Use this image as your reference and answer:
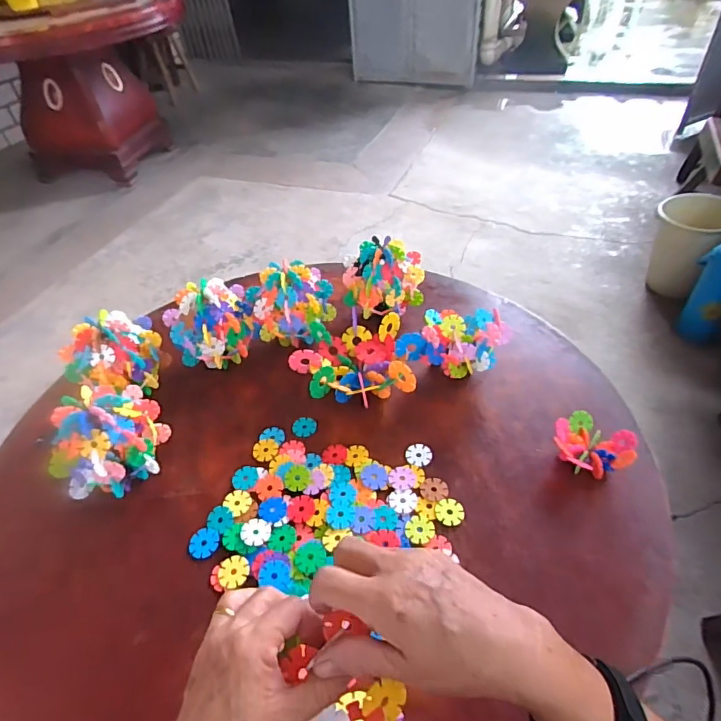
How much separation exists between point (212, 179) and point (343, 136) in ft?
2.357

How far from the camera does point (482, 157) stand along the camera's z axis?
7.018ft

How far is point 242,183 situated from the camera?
6.754 ft

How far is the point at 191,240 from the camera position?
1.914 meters

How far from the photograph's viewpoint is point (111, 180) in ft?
7.068

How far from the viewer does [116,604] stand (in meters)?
0.498

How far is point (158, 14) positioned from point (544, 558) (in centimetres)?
225.0

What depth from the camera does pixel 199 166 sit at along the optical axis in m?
2.297

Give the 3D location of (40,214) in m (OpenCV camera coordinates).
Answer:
(-1.393, -0.639, 2.136)

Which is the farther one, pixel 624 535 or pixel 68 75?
pixel 68 75

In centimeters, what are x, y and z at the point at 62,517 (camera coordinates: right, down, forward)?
(-34.4, 18.1, 56.5)

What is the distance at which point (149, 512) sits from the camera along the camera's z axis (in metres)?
0.570

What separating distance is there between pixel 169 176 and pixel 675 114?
2325mm

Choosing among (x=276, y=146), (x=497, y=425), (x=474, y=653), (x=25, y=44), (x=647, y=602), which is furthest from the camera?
(x=276, y=146)

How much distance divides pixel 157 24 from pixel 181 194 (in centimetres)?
63.0

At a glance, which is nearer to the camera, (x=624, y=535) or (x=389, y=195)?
(x=624, y=535)

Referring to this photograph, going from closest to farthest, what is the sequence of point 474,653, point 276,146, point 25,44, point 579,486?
point 474,653, point 579,486, point 25,44, point 276,146

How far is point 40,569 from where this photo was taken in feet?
1.714

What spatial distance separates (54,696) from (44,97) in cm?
235.5

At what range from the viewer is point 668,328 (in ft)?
4.371

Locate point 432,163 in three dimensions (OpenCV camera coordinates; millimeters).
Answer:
(314, -861, 2141)

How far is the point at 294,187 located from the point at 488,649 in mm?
2185

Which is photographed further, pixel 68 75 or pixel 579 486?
pixel 68 75
